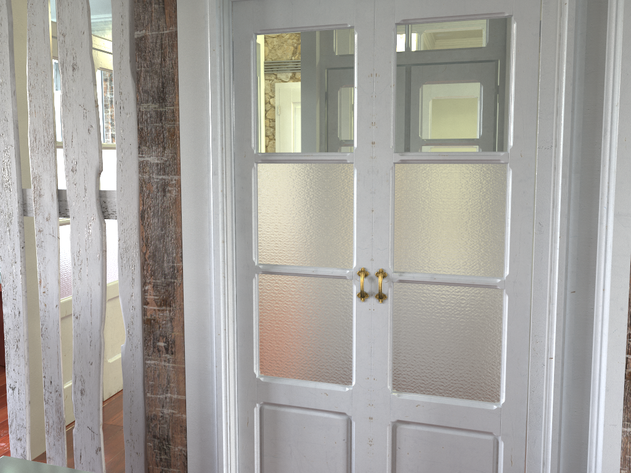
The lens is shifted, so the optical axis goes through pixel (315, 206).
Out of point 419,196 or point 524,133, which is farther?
point 419,196

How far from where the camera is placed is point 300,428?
2044 mm

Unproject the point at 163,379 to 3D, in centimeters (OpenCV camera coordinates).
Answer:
(-59, 68, 213)

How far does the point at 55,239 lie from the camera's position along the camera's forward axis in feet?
7.45

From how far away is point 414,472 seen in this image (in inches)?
76.1

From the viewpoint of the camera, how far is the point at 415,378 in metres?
1.91

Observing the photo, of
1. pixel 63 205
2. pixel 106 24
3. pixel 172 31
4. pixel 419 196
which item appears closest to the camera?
pixel 419 196

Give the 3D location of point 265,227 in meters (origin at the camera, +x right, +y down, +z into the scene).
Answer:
(-0.19, 0.08, 2.02)

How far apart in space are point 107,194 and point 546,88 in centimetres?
167

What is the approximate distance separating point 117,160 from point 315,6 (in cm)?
97

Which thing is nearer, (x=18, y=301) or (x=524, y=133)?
(x=524, y=133)

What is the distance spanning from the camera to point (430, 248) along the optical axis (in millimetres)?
1854

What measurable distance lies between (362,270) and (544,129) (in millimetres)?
748

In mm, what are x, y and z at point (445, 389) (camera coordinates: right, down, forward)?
(447, 633, 1882)

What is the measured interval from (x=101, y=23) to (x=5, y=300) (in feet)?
5.92

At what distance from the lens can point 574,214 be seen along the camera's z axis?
166cm

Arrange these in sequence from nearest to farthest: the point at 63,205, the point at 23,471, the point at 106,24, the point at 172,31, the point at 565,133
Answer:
1. the point at 23,471
2. the point at 565,133
3. the point at 172,31
4. the point at 63,205
5. the point at 106,24

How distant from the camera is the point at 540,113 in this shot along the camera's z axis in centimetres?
170

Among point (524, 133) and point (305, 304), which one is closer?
point (524, 133)

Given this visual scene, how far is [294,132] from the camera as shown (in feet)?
6.41

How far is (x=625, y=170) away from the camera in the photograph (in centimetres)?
150

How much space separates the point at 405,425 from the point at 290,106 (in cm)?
120

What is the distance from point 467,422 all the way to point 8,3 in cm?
240
